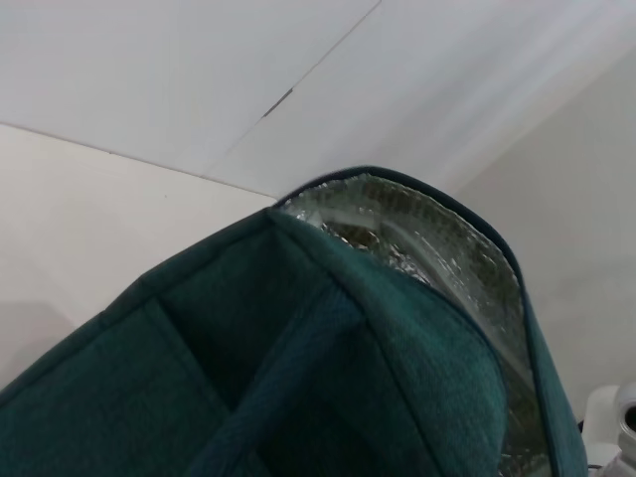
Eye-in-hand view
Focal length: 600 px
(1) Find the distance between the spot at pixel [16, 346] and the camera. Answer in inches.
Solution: 12.3 in
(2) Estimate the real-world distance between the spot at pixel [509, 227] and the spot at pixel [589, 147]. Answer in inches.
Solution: 11.6 in
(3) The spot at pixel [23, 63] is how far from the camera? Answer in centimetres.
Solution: 40.6 cm
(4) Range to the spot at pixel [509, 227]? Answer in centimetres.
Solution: 173.0 cm
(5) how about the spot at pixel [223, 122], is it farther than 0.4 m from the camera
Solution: yes
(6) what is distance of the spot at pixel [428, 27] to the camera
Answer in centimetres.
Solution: 73.2 cm
